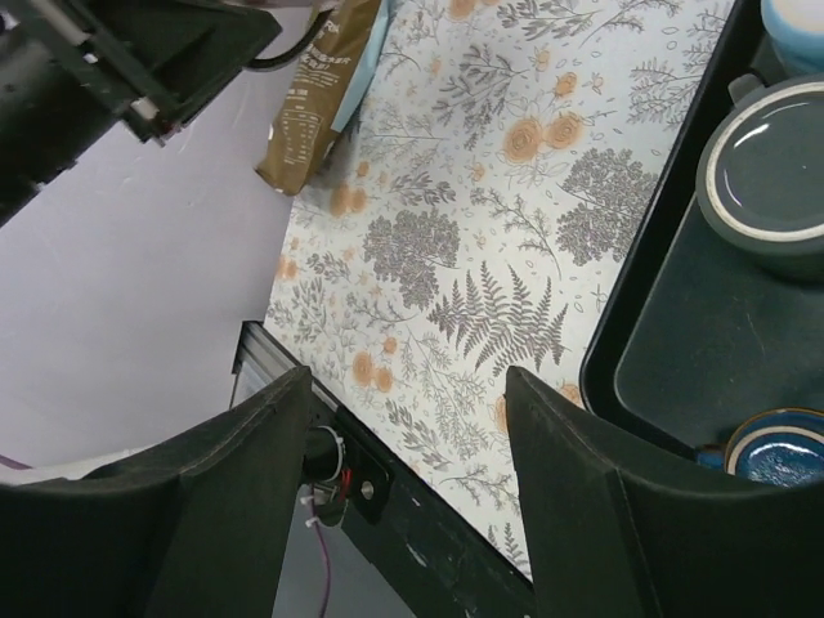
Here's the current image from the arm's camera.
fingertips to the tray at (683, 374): 0.257 meters
